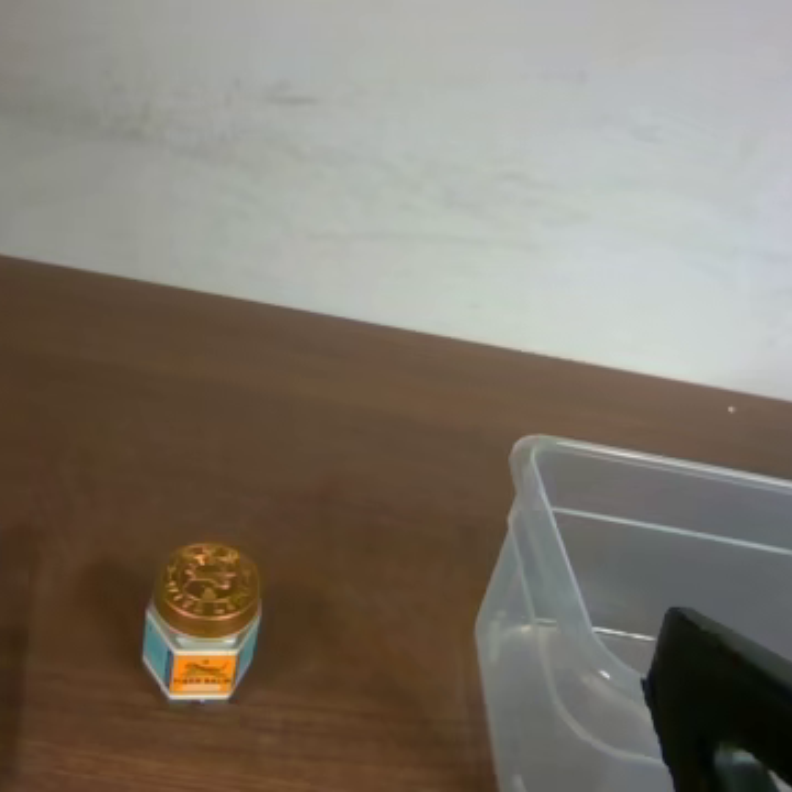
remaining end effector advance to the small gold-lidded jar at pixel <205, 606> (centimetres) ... 12.5
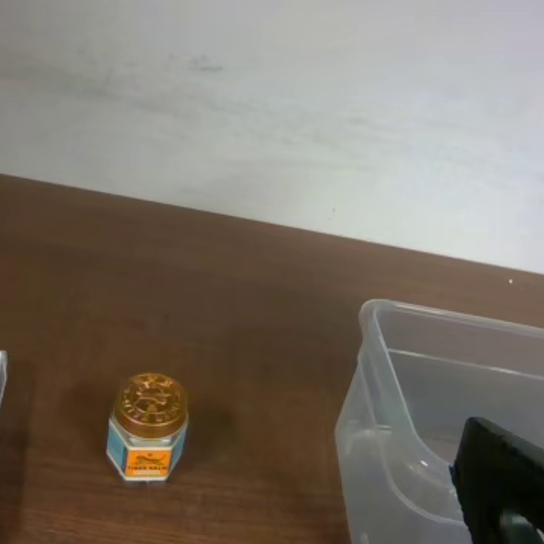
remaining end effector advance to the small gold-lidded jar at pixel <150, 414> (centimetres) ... 12.6
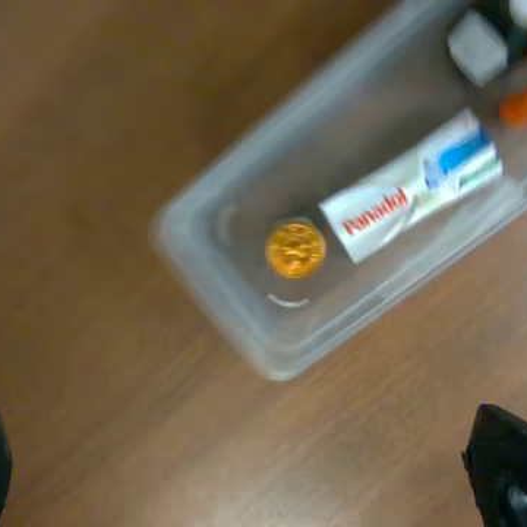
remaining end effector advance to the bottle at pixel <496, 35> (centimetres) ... 26.5
